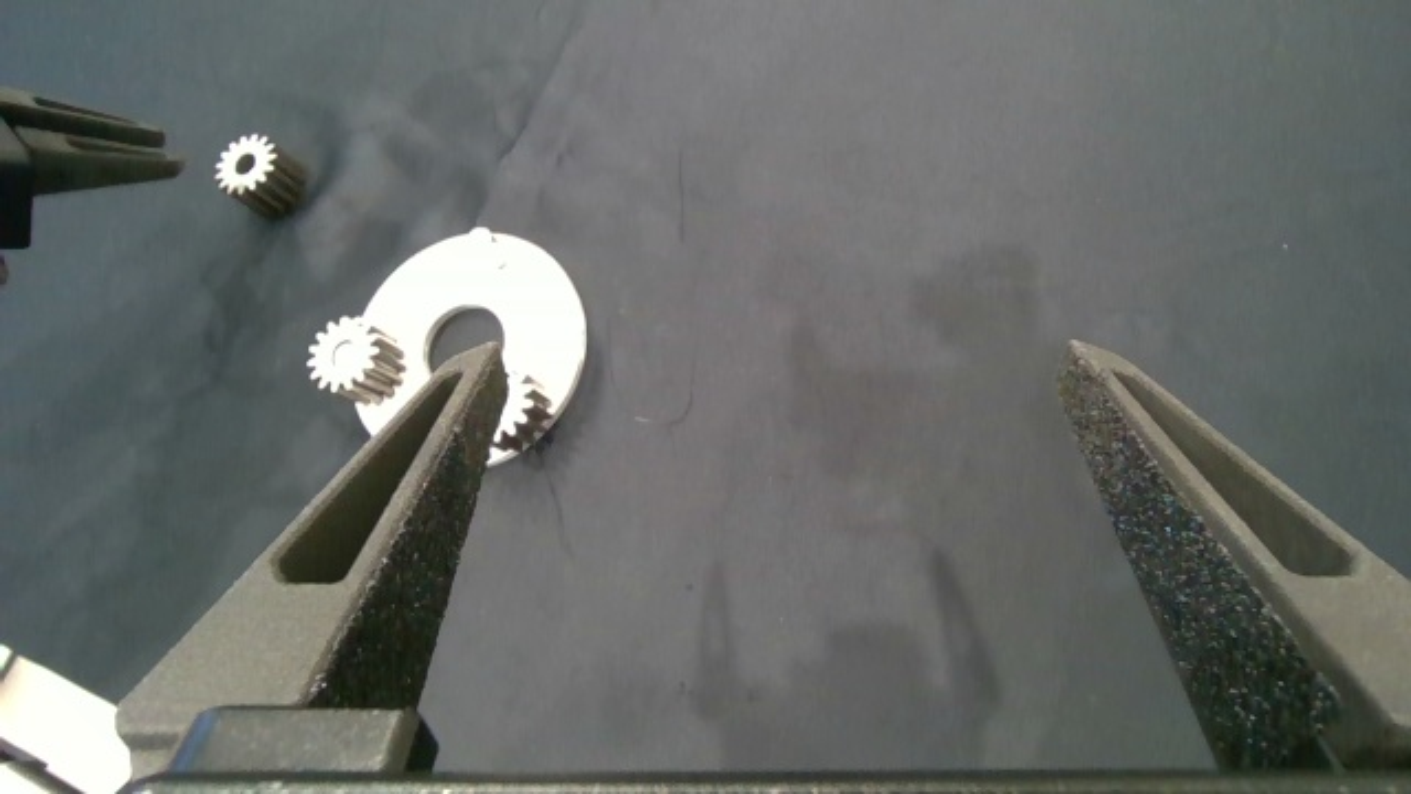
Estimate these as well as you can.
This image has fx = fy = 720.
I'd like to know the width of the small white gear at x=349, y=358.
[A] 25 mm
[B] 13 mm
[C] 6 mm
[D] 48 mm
[D] 48 mm

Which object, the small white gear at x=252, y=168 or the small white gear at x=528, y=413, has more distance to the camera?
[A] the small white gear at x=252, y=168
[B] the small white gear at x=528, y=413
[A] the small white gear at x=252, y=168

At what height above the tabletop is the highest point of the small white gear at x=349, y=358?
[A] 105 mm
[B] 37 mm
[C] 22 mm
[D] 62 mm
[B] 37 mm

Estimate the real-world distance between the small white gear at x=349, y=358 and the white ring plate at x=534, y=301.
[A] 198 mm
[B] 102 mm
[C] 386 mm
[B] 102 mm

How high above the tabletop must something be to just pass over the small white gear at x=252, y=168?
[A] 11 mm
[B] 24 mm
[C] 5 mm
[B] 24 mm

